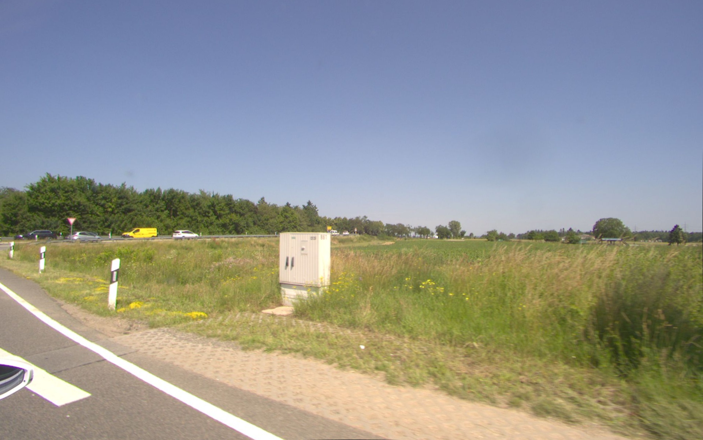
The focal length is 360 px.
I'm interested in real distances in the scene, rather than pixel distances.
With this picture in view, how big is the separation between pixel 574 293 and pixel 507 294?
1.15m

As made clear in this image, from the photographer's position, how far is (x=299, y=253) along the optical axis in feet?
25.3

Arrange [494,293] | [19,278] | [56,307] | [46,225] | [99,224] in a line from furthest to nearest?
[99,224]
[46,225]
[19,278]
[56,307]
[494,293]

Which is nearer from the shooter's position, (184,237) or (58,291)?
(58,291)

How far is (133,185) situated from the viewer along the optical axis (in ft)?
234

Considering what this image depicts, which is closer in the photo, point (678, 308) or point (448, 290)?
point (678, 308)

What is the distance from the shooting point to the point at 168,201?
76.8 meters

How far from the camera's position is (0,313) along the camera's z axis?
6476mm

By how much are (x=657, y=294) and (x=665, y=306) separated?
0.17m

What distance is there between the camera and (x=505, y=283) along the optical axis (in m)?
7.09

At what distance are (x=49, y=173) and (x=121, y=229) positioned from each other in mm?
13270

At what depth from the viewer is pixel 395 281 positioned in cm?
806

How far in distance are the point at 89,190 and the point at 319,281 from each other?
73.0 metres

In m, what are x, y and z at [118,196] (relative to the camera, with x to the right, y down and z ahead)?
(-41.83, -5.14, 64.37)

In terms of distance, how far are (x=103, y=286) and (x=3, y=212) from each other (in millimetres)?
65224

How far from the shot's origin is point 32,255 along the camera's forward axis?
22.8m

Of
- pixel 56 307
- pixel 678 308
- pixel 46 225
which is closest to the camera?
pixel 678 308

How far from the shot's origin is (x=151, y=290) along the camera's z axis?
31.4 ft

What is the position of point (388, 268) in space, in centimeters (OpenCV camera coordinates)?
(81, 89, 796)

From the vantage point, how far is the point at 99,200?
64.3 metres

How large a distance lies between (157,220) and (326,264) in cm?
7276

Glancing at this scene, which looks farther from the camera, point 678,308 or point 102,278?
point 102,278

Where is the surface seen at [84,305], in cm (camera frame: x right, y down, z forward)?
(-549, 156, 738)
